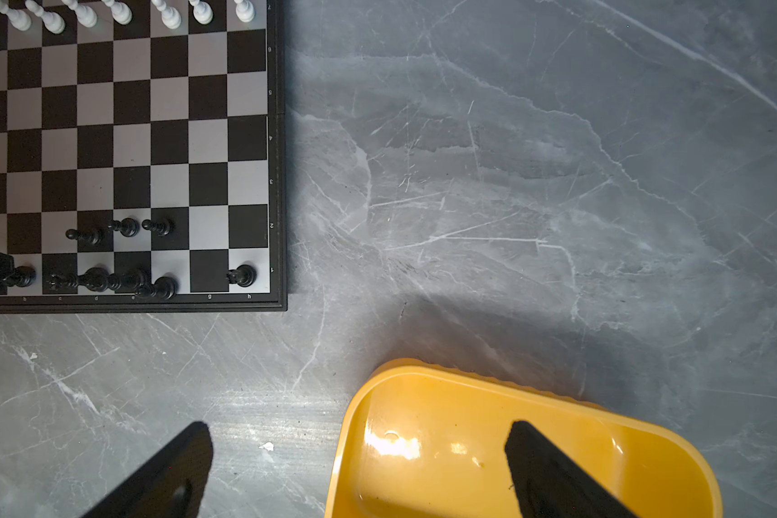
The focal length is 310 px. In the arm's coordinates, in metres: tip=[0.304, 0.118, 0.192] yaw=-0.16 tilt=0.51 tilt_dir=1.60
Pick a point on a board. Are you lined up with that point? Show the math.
Board: pixel (112, 120)
Spot straight below the gripper: (375, 329)
Error right in the image ≈ -0.235 m
Error up in the image ≈ 0.177 m
Image right, in the arm's axes = (cos(yaw), sin(yaw)) = (cos(-0.16), sin(-0.16)) = (0.987, -0.159)
Image up, in the arm's axes = (-sin(yaw), cos(yaw)) = (0.159, 0.987)
Move = error right × image right + error up × image up = -0.235 × (0.987, -0.159) + 0.177 × (0.159, 0.987) = (-0.204, 0.212) m
New position = tip + move = (0.304, 0.118) + (-0.204, 0.212) = (0.100, 0.330) m
Distance to move = √((-0.204)² + 0.212²) = 0.294 m
Lined up (within 0.02 m)? 0.294 ≥ 0.02, so no
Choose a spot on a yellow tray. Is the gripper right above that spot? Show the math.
Yellow tray: pixel (420, 476)
Spot straight below the gripper: (375, 329)
Error right in the image ≈ 0.039 m
Error up in the image ≈ -0.118 m
Image right, in the arm's axes = (cos(yaw), sin(yaw)) = (cos(-0.16), sin(-0.16)) = (0.987, -0.159)
Image up, in the arm's axes = (-sin(yaw), cos(yaw)) = (0.159, 0.987)
Move = error right × image right + error up × image up = 0.039 × (0.987, -0.159) + (-0.118) × (0.159, 0.987) = (0.020, -0.123) m
New position = tip + move = (0.304, 0.118) + (0.020, -0.123) = (0.324, -0.005) m
Distance to move = √(0.020² + (-0.123)²) = 0.125 m
Lined up (within 0.02 m)? 0.125 ≥ 0.02, so no
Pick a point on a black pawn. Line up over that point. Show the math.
Black pawn: pixel (161, 227)
Spot straight below the gripper: (375, 329)
Error right in the image ≈ -0.181 m
Error up in the image ≈ 0.085 m
Image right, in the arm's axes = (cos(yaw), sin(yaw)) = (cos(-0.16), sin(-0.16)) = (0.987, -0.159)
Image up, in the arm's axes = (-sin(yaw), cos(yaw)) = (0.159, 0.987)
Move = error right × image right + error up × image up = -0.181 × (0.987, -0.159) + 0.085 × (0.159, 0.987) = (-0.165, 0.113) m
New position = tip + move = (0.304, 0.118) + (-0.165, 0.113) = (0.139, 0.231) m
Distance to move = √((-0.165)² + 0.113²) = 0.200 m
Lined up before moving (within 0.02 m)? 0.200 ≥ 0.02, so no
